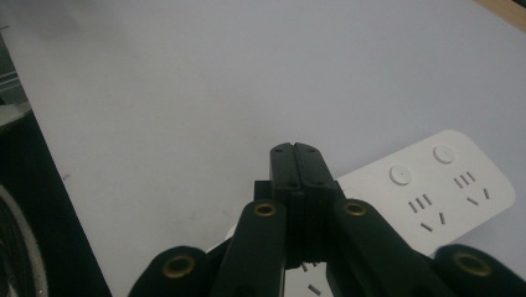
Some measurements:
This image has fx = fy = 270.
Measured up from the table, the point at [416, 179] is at 3.2 cm.
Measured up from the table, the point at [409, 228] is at 3.2 cm.
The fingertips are 9.9 cm off the table.
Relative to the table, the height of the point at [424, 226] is 3.2 cm.
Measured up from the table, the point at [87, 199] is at 0.0 cm.
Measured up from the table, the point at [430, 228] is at 3.2 cm.
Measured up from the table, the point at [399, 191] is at 3.2 cm.
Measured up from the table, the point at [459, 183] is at 3.2 cm.
